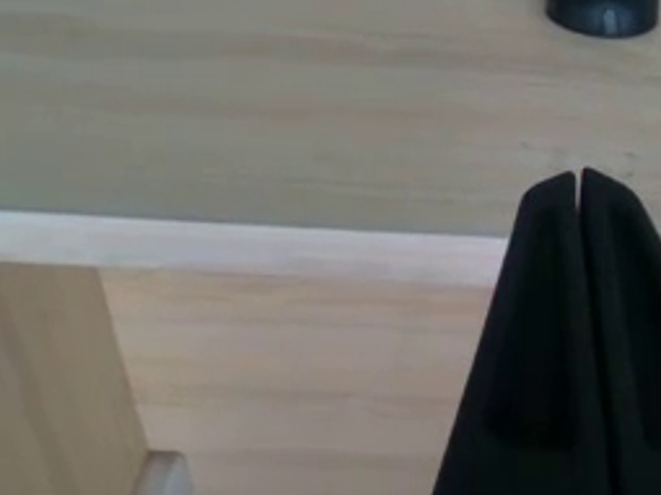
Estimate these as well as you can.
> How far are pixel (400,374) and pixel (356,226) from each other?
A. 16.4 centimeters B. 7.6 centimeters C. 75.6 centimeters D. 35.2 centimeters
C
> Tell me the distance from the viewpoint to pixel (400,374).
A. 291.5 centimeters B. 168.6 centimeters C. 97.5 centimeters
C
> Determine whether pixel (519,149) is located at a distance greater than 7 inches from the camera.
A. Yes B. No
A
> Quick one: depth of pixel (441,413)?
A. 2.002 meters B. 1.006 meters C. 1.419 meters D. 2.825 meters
B
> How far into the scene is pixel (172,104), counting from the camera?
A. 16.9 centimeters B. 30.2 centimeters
B
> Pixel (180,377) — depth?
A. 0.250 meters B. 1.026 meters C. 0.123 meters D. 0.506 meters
B
